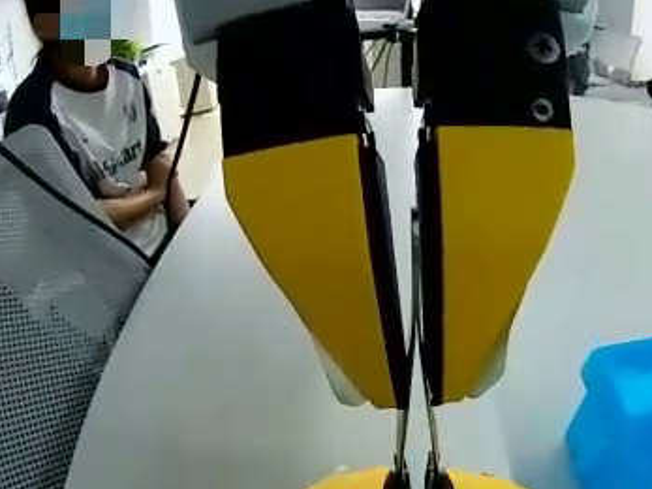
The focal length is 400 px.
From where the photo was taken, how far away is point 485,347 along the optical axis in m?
0.058

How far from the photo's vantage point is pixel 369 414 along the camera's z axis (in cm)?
17.1

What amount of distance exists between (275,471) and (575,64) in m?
2.768

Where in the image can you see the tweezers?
[431, 439]

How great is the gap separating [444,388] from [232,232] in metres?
0.285

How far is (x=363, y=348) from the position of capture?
62 millimetres

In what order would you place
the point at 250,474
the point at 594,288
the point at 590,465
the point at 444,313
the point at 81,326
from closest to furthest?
the point at 444,313
the point at 590,465
the point at 250,474
the point at 594,288
the point at 81,326

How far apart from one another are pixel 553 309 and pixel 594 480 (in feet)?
0.388

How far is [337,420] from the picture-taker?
171 mm

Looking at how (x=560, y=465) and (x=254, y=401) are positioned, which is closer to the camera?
(x=560, y=465)

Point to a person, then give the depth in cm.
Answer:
(121,136), 72.5 cm

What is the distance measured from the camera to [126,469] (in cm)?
16.0

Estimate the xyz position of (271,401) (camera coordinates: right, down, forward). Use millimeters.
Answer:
(-30, 76, 185)

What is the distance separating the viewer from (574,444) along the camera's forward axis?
0.125 m

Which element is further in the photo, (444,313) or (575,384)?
(575,384)

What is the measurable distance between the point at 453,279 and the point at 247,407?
0.160 meters

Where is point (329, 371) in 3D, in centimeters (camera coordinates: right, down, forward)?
(0.0, 2.1, 6.4)

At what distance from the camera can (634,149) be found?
407mm

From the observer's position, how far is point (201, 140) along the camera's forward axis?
10.593 feet
